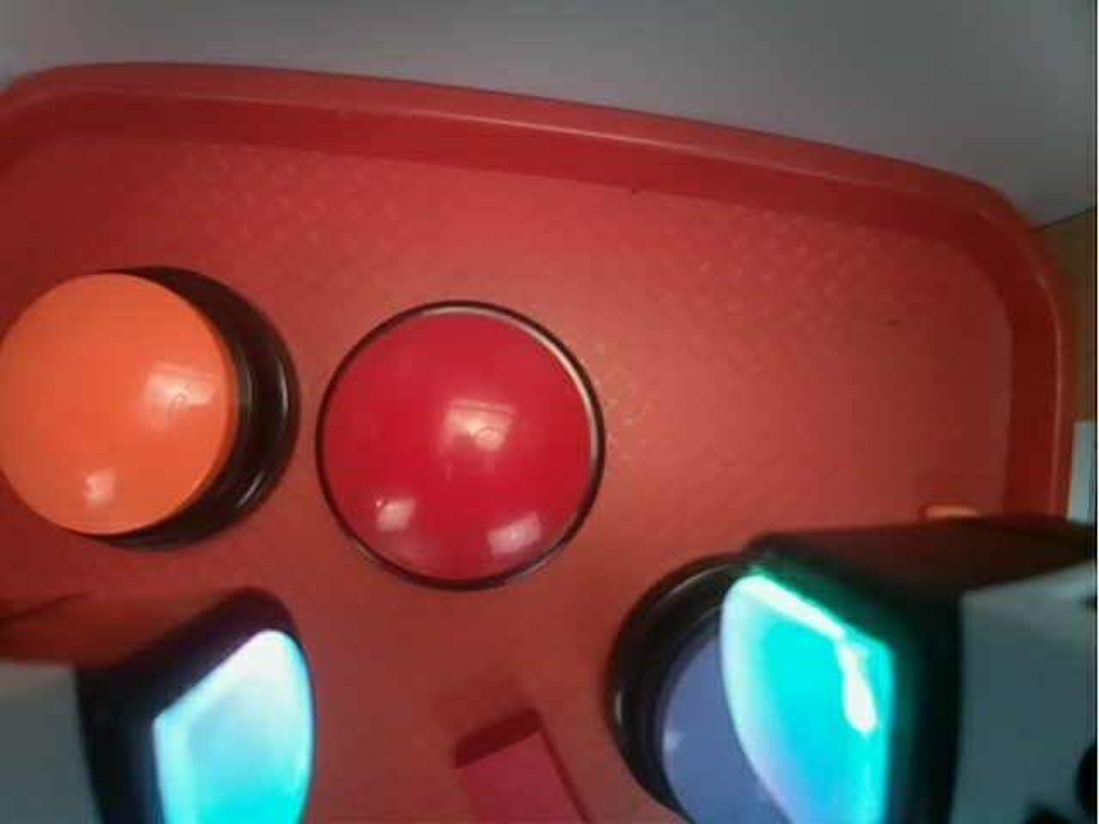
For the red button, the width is seventy-five millimetres.
